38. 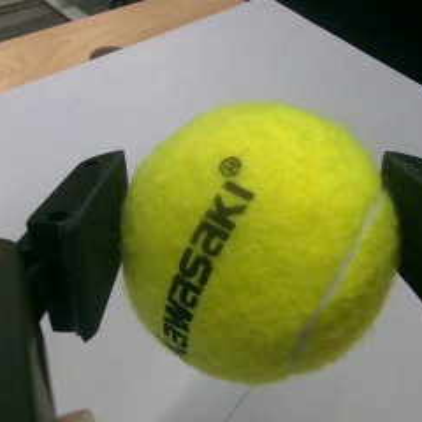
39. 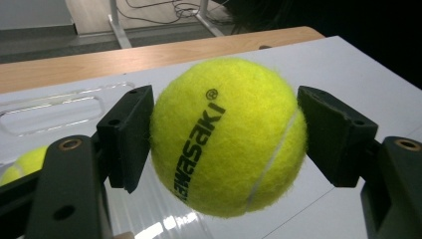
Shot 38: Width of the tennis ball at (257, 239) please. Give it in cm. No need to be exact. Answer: 5
